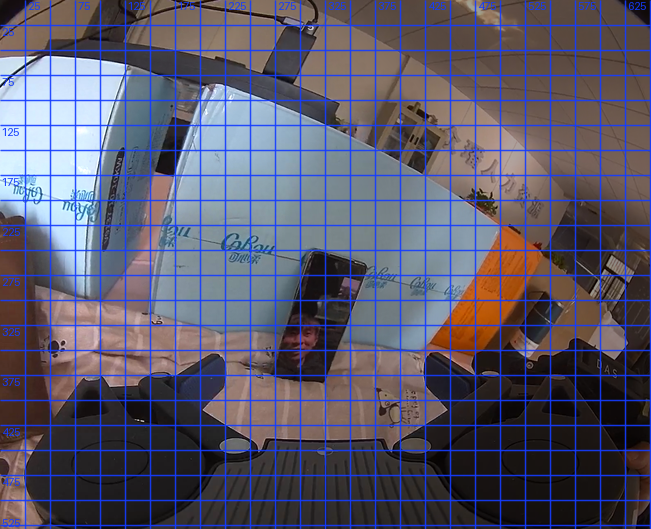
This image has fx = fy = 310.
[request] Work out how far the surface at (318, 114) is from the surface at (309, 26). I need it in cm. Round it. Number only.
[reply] 12
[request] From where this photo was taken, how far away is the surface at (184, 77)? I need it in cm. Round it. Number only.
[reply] 27
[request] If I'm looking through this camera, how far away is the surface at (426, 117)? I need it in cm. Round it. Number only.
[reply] 365
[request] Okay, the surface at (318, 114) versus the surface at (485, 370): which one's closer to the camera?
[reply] surface at (485, 370)
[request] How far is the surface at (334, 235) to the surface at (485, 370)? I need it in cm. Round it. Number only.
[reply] 21
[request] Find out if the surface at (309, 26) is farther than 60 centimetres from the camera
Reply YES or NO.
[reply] NO.
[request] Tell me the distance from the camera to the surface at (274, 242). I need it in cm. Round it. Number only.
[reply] 31
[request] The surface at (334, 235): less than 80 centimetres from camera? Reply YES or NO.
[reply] YES.
